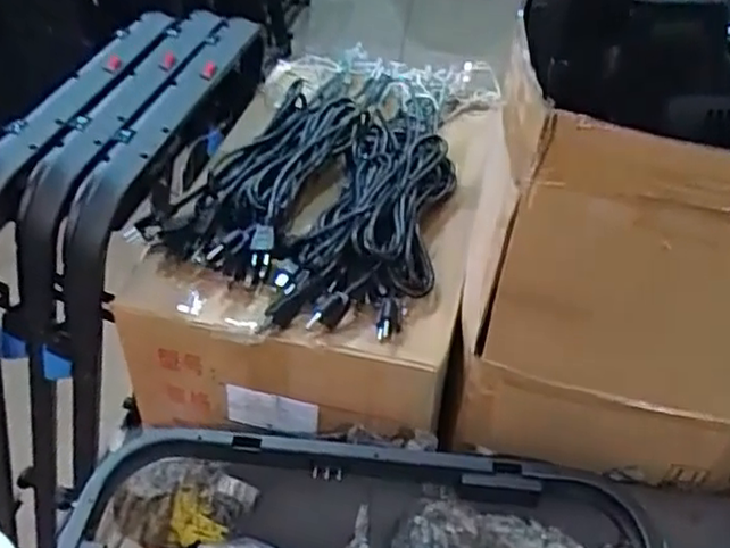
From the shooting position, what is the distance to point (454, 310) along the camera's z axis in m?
0.79

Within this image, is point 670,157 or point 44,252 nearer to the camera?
point 670,157

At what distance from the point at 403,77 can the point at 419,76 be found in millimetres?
25

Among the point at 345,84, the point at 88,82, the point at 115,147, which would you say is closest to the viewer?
the point at 115,147

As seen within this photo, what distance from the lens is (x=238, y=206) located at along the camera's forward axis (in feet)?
2.81

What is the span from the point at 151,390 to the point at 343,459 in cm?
26.8

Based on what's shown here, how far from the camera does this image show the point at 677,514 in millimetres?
716

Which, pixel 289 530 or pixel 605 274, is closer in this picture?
pixel 605 274

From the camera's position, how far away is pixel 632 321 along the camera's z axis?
62.5 centimetres

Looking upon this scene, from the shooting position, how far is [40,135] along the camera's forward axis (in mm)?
830

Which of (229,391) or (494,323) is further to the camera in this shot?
(229,391)

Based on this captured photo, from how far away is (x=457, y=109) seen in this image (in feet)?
3.66

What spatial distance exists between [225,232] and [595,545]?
0.48 meters

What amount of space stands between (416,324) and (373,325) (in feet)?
0.16

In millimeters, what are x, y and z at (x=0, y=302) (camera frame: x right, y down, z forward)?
(-390, 31, 833)

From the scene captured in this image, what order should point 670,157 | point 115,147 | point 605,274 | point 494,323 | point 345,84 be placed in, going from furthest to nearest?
point 345,84 → point 115,147 → point 494,323 → point 605,274 → point 670,157

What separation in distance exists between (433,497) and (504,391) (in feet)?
0.39

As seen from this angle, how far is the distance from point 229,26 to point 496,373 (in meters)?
0.58

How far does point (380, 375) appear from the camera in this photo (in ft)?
2.47

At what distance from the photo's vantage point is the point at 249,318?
79.2 cm

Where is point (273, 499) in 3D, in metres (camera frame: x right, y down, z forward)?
(-0.084, 0.208, 0.718)

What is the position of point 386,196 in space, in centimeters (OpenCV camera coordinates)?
(2.4, -8.8, 88.3)

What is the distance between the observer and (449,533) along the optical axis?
0.69m
